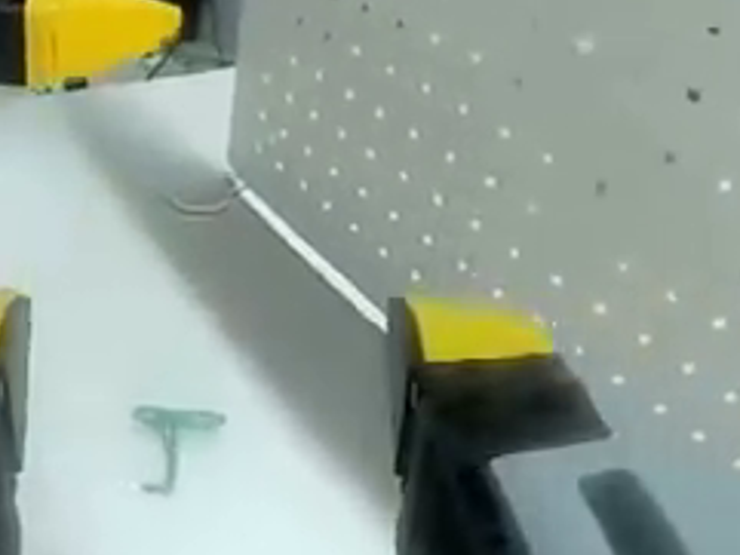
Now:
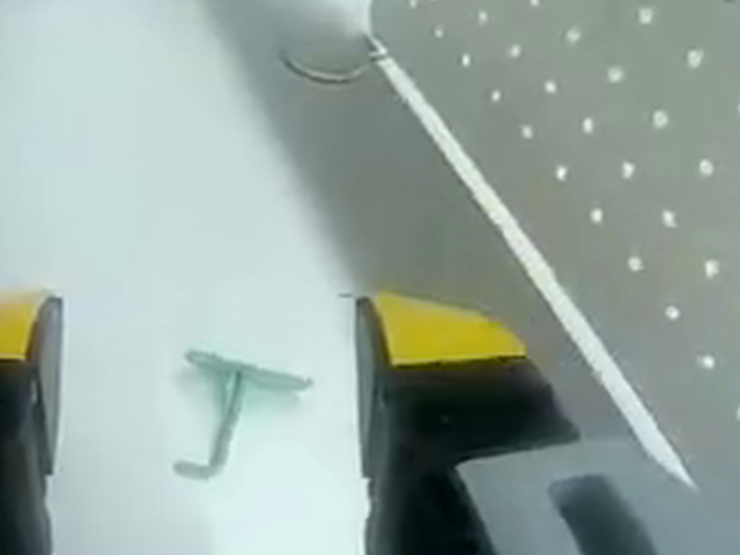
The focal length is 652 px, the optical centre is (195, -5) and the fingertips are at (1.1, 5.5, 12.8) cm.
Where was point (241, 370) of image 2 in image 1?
[178, 420]
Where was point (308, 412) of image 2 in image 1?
[232, 450]
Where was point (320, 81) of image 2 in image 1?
[197, 214]
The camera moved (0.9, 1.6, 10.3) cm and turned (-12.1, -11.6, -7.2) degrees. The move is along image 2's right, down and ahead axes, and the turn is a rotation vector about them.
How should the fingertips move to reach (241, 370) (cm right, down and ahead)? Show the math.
Match in image 1: (178, 420)
Lens distortion: too large to triangulate
Depth ~ 19.3 cm
Right of the camera ~ 1.6 cm
Down from the camera ~ 12.7 cm
Offset = (right, down, depth) - fingertips = (1.6, 12.7, 19.3) - (1.1, 5.5, 12.8) = (0.5, 7.2, 6.5) cm
Would closing now pinch that exact spot? no
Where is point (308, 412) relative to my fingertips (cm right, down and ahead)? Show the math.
Match in image 1: (232, 450)
Lens distortion: too large to triangulate
Depth ~ 18.7 cm
Right of the camera ~ 3.9 cm
Down from the camera ~ 14.3 cm
Offset = (right, down, depth) - fingertips = (3.9, 14.3, 18.7) - (1.1, 5.5, 12.8) = (2.8, 8.8, 5.9) cm
Would closing now pinch that exact spot? no
